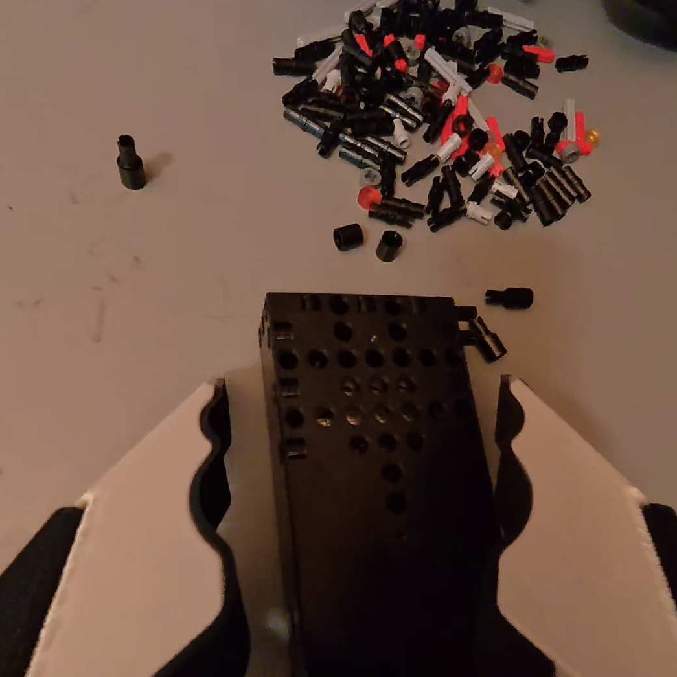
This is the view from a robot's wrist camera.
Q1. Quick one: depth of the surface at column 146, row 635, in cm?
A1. ~6.3 centimeters

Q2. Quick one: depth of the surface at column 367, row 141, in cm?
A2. ~20.8 centimeters

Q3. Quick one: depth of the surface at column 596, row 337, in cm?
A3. ~19.8 centimeters

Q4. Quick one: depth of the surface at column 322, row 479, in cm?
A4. ~12.6 centimeters

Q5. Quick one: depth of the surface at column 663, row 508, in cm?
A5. ~8.4 centimeters

